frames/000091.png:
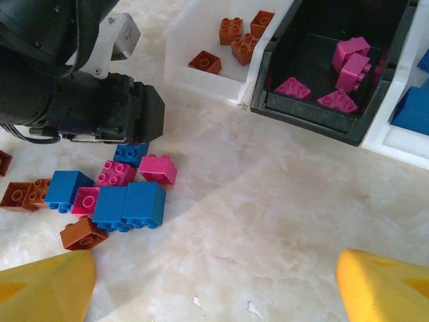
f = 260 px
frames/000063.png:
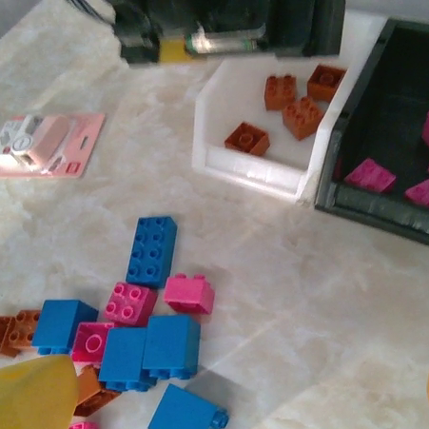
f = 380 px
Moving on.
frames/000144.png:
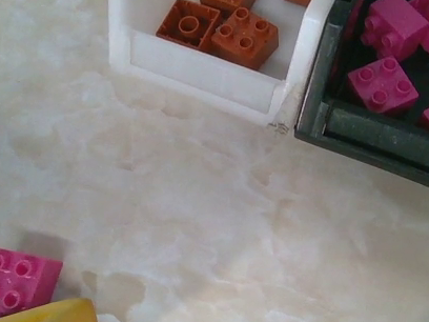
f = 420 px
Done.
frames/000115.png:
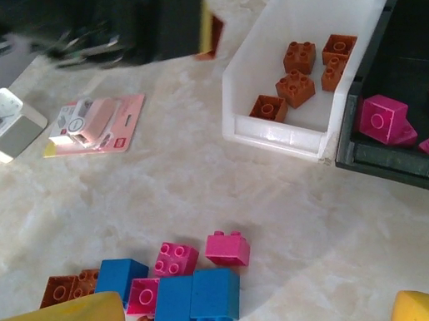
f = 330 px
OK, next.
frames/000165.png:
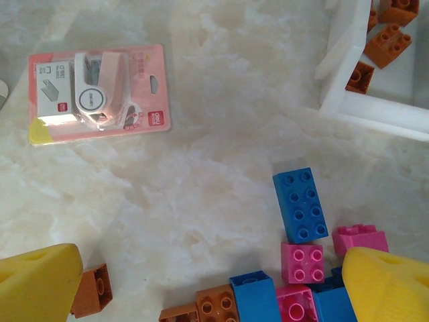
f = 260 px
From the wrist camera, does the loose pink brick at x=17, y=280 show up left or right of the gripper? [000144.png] left
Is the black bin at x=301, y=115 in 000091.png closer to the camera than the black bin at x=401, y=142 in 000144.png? no
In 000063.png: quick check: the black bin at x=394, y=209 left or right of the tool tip right
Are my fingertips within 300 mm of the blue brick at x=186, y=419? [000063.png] yes
